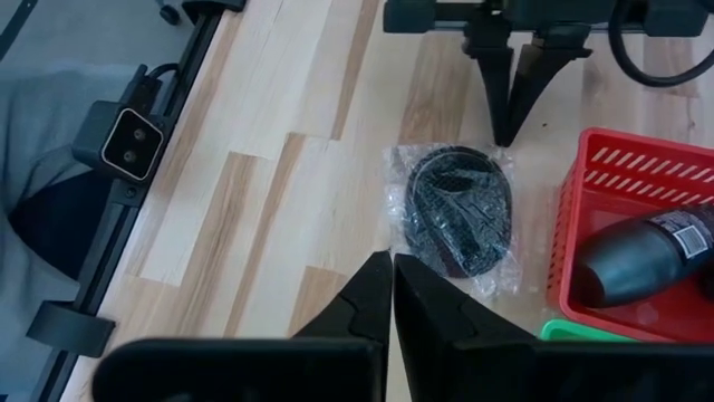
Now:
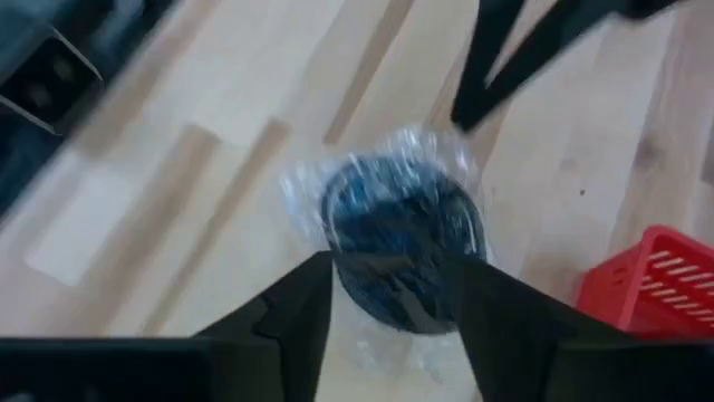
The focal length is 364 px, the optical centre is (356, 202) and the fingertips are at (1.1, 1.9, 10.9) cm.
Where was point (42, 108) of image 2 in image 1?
[131, 165]
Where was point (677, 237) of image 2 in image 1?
[608, 133]
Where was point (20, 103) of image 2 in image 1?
[118, 163]
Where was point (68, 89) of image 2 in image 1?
[144, 148]
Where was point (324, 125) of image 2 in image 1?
[328, 128]
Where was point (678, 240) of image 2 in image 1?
[610, 135]
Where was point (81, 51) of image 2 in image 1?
[147, 119]
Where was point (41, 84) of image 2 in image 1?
[127, 147]
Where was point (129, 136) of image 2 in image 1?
[189, 173]
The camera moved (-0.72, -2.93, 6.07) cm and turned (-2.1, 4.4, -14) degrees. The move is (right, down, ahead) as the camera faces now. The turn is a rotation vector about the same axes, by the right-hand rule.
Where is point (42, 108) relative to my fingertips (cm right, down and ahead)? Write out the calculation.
Match in image 1: (131, 165)
Lens distortion: small
With the camera's turn undone = (131, 165) rotated by (2.1, -4.4, 14) degrees = (107, 89)
Shift in x = 107 - 42 = 65 px
Pixels from centre = 107 - 356 = -249 px
Depth = (focal length * move right - pixels from centre * move ahead) / shift = (364 * (-0.72) - (-249) * 6.07) / 65 = (-262.08 - (-1511.43)) / 65 = 1249.35 / 65 = 19.2 cm
Right of the camera ~ -16.8 cm
Down from the camera ~ -5.0 cm
Offset = (right, down, depth) - fingertips = (-16.8, -5.0, 19.2) - (1.1, 1.9, 10.9) = (-17.9, -6.9, 8.3) cm
If I closed now, would that point be between the fingertips? no
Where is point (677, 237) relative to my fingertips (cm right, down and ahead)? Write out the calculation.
Match in image 1: (608, 133)
Lens distortion: small
With the camera's turn undone = (608, 133) rotated by (2.1, -4.4, 14) degrees = (580, 180)
Shift in x = 580 - 677 = -97 px
Pixels from centre = 580 - 356 = 224 px
Depth = (focal length * move right - pixels from centre * move ahead) / shift = (364 * (-0.72) - 224 * 6.07) / (-97) = (-262.08 - 1359.68) / (-97) = -1621.76 / (-97) = 16.7 cm
Right of the camera ~ 14.9 cm
Down from the camera ~ 1.6 cm
Offset = (right, down, depth) - fingertips = (14.9, 1.6, 16.7) - (1.1, 1.9, 10.9) = (13.8, -0.3, 5.8) cm
If I closed now, would that point be between the fingertips? no
